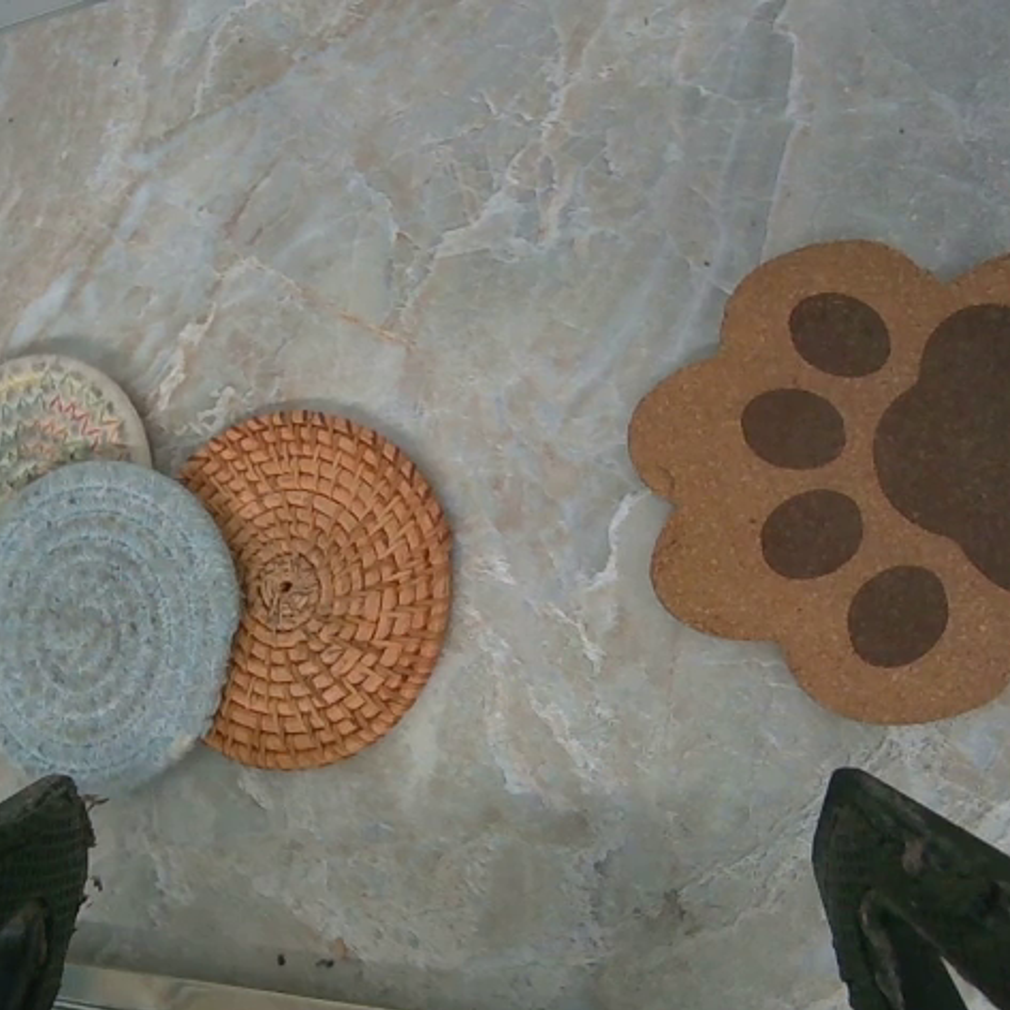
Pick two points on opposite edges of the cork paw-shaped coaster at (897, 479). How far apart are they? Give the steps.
True size ≈ 11.6 cm
Edges: (870, 244), (870, 720)
Size in pixels = 720 − 244 = 476 px
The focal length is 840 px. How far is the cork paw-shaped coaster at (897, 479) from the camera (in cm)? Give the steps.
Depth = focal length × true size ÷ size in pixels = 840 × 11.6 ÷ 476 = 20.5 cm
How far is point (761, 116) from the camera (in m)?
0.226
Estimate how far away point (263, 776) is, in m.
0.250
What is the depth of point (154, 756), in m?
0.251
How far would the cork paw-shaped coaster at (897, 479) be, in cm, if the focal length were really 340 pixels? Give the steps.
Depth = focal length × true size ÷ size in pixels = 340 × 11.6 ÷ 476 = 8.3 cm
